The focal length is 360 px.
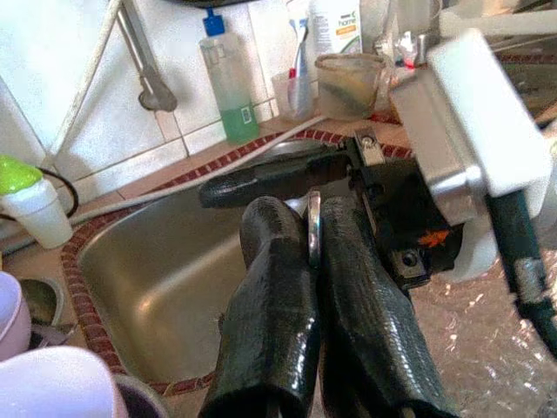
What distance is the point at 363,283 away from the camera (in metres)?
0.063

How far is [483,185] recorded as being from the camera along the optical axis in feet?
0.298

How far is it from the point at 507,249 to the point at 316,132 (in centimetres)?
52.2

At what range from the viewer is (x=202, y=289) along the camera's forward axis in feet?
1.796

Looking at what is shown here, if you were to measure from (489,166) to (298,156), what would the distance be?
0.318ft

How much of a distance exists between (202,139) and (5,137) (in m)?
0.280

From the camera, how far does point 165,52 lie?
0.544 m

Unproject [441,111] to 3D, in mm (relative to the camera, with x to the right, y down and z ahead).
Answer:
(43, -26, 93)

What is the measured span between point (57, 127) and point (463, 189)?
1.781 ft

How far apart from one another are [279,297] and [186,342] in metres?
0.458

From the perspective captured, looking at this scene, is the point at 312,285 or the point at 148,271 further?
the point at 148,271

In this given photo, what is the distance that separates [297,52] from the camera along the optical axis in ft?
1.953

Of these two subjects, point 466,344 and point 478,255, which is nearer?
point 478,255

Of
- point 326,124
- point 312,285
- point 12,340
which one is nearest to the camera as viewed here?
point 312,285

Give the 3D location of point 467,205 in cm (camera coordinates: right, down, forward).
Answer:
(5.2, -0.1, 9.6)

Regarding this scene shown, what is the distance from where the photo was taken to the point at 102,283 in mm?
432

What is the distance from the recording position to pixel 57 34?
1.495ft

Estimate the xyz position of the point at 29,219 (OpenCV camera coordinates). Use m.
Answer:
(-0.292, 0.013, 0.404)

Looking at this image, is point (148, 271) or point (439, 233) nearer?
point (439, 233)

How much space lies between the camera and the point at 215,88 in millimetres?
579

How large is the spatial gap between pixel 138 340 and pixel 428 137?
1.476ft

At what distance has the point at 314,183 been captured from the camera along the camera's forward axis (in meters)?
0.178

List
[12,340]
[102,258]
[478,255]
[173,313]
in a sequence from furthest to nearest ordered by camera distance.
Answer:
1. [173,313]
2. [102,258]
3. [12,340]
4. [478,255]
